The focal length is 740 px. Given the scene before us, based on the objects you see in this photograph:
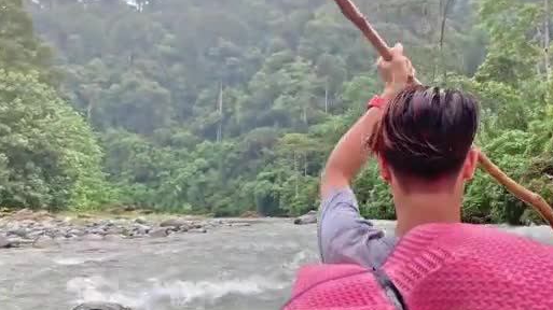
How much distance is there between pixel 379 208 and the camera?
35.0ft

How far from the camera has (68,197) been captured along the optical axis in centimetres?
1601

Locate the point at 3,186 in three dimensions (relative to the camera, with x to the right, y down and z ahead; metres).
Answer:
(-5.09, 0.59, 14.03)

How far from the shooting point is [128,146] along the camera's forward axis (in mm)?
25744

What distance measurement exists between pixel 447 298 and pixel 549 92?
9517 mm

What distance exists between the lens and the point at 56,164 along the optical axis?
50.4 ft

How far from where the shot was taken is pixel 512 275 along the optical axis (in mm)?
363

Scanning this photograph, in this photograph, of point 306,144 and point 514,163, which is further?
point 306,144

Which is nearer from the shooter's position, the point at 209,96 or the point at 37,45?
the point at 37,45

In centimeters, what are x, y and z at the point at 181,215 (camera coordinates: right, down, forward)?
(-237, 152, 1870)

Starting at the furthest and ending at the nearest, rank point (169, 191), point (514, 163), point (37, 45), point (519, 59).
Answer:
point (169, 191) > point (37, 45) > point (519, 59) > point (514, 163)

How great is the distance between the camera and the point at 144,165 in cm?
2516

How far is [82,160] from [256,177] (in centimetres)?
627

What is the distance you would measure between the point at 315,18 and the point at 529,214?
73.7ft

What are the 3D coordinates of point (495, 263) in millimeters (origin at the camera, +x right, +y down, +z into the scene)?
(109, 54, 371)

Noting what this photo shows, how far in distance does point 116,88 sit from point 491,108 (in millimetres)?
21052

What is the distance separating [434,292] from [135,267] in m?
4.92

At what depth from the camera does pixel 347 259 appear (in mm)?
753

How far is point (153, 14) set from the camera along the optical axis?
37.0m

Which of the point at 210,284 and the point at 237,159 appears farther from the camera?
the point at 237,159

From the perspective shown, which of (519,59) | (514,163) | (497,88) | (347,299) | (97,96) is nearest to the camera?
(347,299)

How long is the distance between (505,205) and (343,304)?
718 cm

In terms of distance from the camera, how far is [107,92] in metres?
28.7
